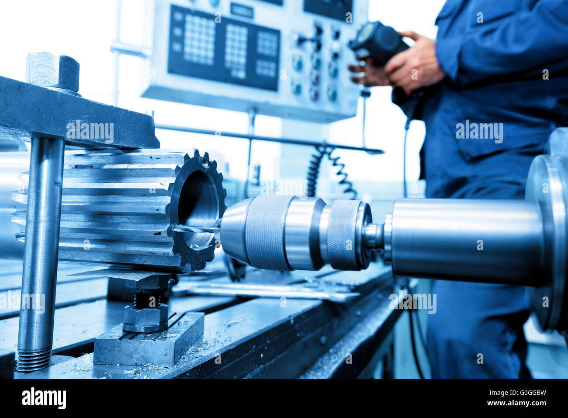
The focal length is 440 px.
What distance separates the handheld pendant control near column 378, row 42 from the blue trousers near column 479, row 318? Answer: ~0.9 m
Of the handheld pendant control near column 378, row 42 and the blue trousers near column 479, row 318, which has the smaller depth? Answer: the blue trousers
